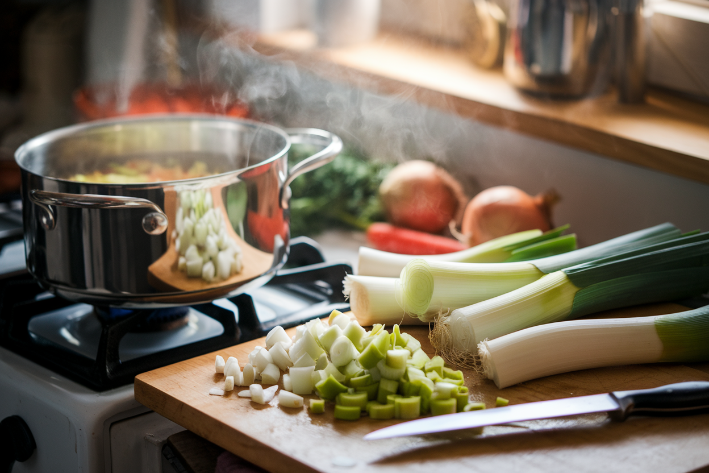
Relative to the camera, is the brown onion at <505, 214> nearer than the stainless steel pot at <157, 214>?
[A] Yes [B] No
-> B
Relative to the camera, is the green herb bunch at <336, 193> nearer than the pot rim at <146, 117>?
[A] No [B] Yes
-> A
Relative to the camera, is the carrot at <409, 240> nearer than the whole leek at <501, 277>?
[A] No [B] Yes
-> A
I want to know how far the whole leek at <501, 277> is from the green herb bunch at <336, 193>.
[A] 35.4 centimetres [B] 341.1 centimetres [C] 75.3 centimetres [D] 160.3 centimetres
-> A
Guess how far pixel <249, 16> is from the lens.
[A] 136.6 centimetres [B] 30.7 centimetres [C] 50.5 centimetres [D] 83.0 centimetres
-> A
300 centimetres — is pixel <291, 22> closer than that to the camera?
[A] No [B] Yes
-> B
